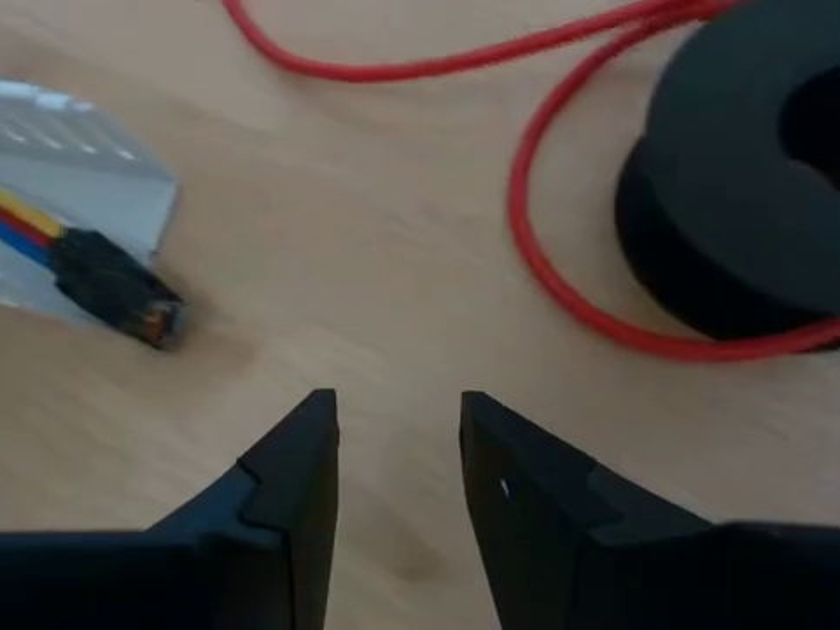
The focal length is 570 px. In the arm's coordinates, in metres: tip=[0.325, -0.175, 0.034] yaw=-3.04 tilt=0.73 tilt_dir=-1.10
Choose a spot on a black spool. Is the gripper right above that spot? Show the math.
Black spool: pixel (772, 158)
Where the gripper would land: (423, 432)
Offset right in the picture ≈ 0.069 m
Offset up in the picture ≈ 0.039 m
Picture right, in the arm's axes = (cos(yaw), sin(yaw)) = (cos(-3.04), sin(-3.04)) = (-0.995, -0.101)
Picture up, in the arm's axes = (-sin(yaw), cos(yaw)) = (0.101, -0.995)
Move = offset right × picture right + offset up × picture up = 0.069 × (-0.995, -0.101) + 0.039 × (0.101, -0.995) = (-0.065, -0.046) m
Goal = tip + move = (0.325, -0.175) + (-0.065, -0.046) = (0.260, -0.221) m
Distance to move = √((-0.065)² + (-0.046)²) = 0.080 m
Lined up (within 0.02 m)? 0.080 ≥ 0.02, so no
